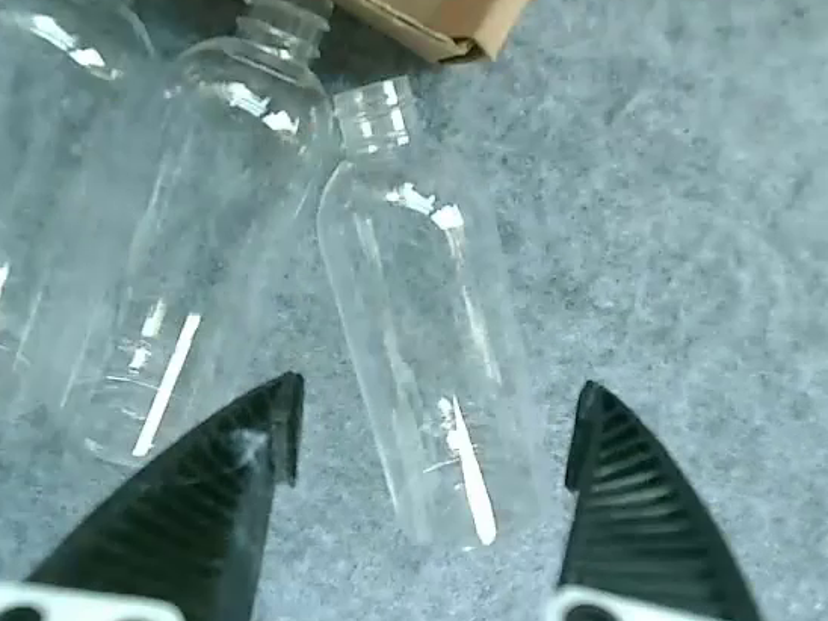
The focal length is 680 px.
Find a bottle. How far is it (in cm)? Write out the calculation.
Pixel: (416, 266)
Edge pixels: (365, 86), (493, 541)
Apparent span = √((493 − 365)² + (541 − 86)²) = 473 px
True span ≈ 14.0 cm
Distance from the camera = focal length × true span / apparent span = 680 × 14.0 / 473 = 20.1 cm
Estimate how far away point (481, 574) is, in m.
0.211
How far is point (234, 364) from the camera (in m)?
0.189
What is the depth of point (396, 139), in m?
0.178
